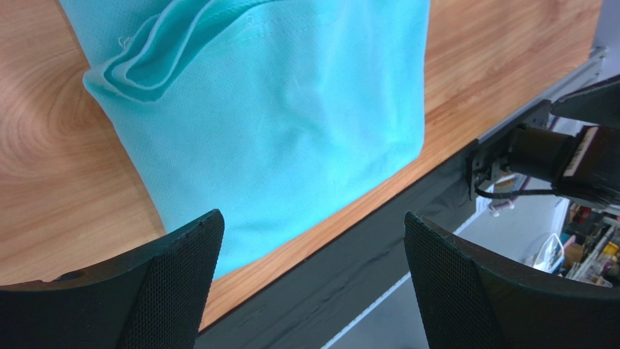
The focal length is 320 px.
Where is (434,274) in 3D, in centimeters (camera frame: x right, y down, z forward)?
(4.2, 3.4, 11.0)

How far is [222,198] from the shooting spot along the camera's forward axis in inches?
8.25

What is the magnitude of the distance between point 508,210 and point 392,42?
1.311 feet

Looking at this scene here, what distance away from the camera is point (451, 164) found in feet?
1.196

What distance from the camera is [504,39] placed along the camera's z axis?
34.8 cm

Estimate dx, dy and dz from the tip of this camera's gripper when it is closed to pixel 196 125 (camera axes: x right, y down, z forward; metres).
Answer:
(-0.068, -0.049, 0.033)

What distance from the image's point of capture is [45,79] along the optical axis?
0.139m

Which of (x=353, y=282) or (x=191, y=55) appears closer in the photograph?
(x=191, y=55)

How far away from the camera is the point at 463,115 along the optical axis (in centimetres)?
34.9

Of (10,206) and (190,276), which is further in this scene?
(10,206)

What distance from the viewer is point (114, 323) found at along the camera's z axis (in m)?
0.068

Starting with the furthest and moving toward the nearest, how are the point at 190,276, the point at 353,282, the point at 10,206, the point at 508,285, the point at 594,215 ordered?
the point at 594,215
the point at 353,282
the point at 10,206
the point at 190,276
the point at 508,285

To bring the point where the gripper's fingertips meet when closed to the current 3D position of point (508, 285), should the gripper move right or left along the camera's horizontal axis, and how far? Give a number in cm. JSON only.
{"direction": "right", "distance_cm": 4.4}

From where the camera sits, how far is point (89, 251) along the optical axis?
17.3 centimetres

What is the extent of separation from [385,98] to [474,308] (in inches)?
8.35

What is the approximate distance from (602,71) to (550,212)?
282 millimetres

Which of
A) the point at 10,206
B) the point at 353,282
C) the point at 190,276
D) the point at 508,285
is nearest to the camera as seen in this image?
the point at 508,285

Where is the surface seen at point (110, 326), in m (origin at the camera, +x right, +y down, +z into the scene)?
(-0.044, 0.032, 0.067)

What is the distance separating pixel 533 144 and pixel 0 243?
488 mm

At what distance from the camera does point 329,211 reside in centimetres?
27.0

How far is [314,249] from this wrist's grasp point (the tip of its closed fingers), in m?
0.139

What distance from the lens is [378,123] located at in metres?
0.272

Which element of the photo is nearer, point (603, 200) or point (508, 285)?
point (508, 285)

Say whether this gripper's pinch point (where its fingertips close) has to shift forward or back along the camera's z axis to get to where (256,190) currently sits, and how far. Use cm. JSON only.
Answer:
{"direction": "forward", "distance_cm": 7.4}

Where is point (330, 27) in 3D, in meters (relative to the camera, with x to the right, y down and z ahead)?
(0.011, -0.102, 0.214)

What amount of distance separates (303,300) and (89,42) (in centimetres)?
24.8

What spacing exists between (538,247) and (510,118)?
0.441 metres
